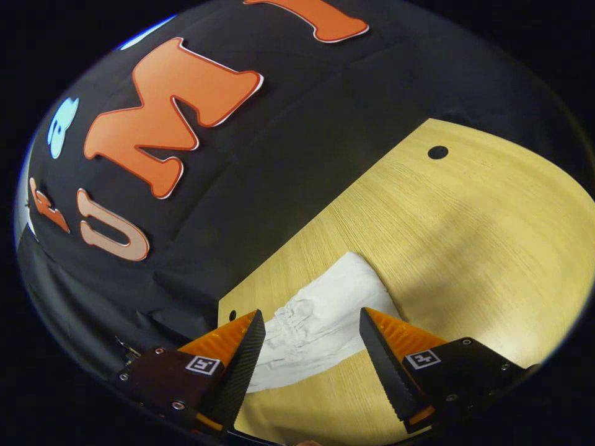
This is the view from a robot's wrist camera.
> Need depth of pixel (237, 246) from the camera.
553 mm
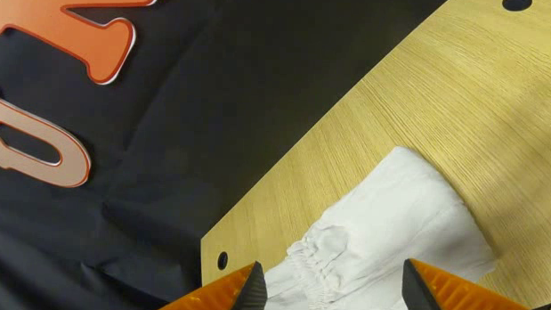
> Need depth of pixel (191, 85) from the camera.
412 mm
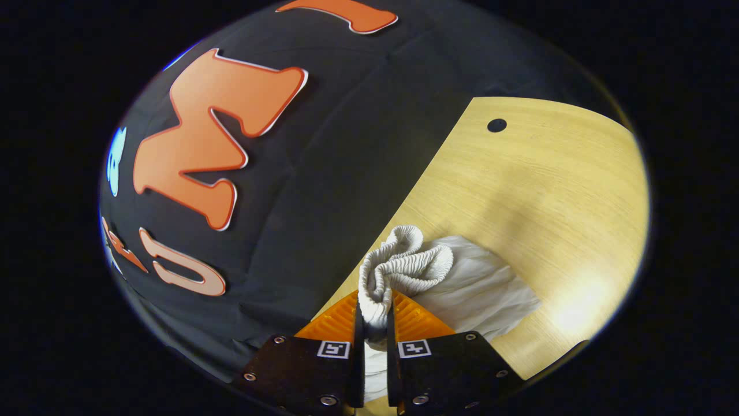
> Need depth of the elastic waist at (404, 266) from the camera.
152 mm
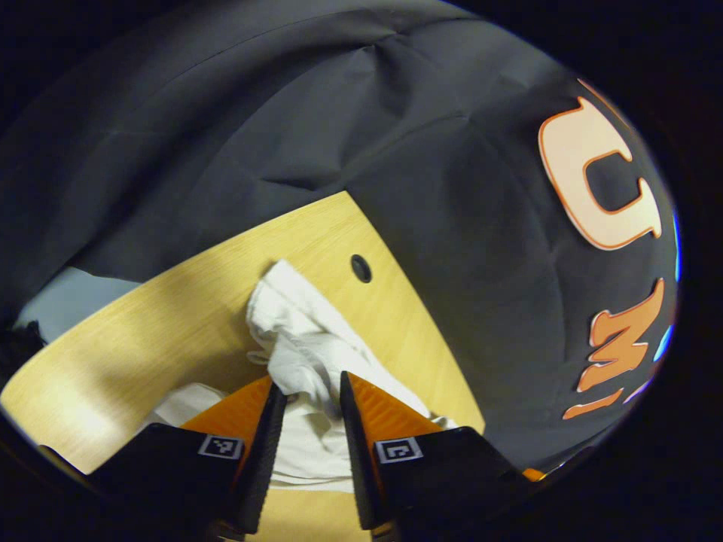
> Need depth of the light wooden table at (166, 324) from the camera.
149 mm
